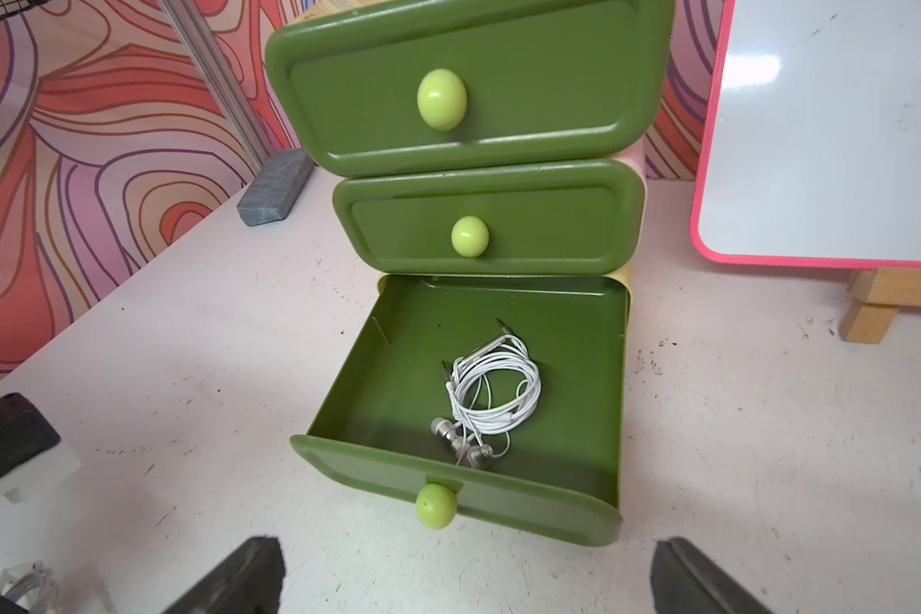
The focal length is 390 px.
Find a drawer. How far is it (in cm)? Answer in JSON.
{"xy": [555, 64], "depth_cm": 18.2}
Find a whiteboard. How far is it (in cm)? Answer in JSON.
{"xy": [873, 138], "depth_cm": 22.8}
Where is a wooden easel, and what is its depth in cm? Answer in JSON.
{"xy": [885, 290], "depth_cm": 24.7}
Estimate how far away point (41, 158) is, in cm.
50.0
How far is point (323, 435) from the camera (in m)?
0.278
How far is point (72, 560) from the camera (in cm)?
29.3
